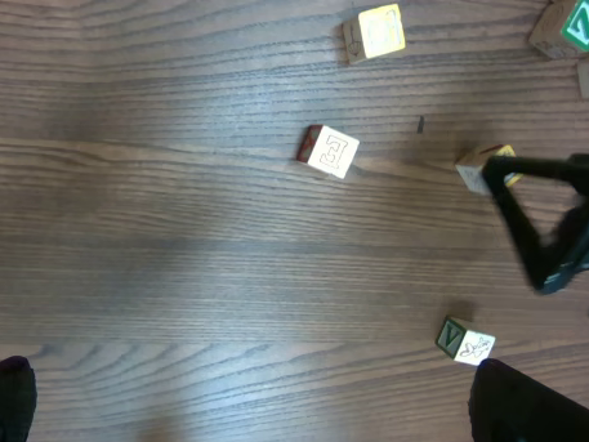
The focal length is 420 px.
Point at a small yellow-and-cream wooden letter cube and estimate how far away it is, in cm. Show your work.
Position in the image: (375, 36)
Edges: (346, 40), (401, 26)
Size in pixels = √((401 − 346)² + (40 − 26)²) = 57 px
Real size ≈ 3.8 cm
Depth = focal length × real size / size in pixels = 420 × 3.8 / 57 = 28.0 cm
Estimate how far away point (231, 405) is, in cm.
37.4
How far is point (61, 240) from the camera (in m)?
0.32
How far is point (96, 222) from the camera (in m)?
0.32
